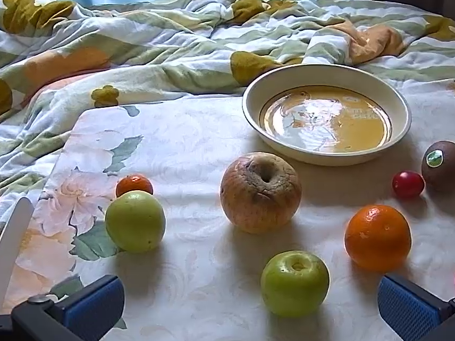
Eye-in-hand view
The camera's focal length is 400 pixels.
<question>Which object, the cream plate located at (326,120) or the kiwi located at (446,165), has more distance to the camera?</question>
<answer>the cream plate</answer>
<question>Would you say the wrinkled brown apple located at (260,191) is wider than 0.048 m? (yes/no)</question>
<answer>yes</answer>
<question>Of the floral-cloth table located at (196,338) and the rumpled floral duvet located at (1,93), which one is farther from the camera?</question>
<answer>the rumpled floral duvet</answer>
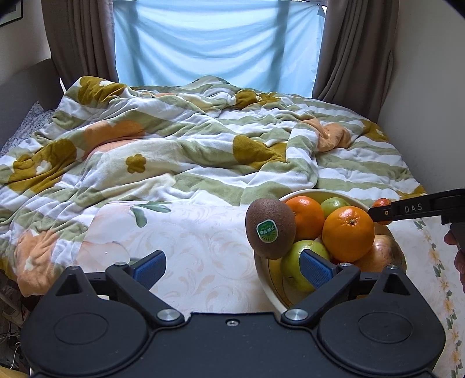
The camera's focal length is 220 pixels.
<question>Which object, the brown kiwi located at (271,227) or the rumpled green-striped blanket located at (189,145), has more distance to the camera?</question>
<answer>the rumpled green-striped blanket</answer>
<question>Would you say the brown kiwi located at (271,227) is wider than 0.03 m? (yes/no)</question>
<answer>yes</answer>
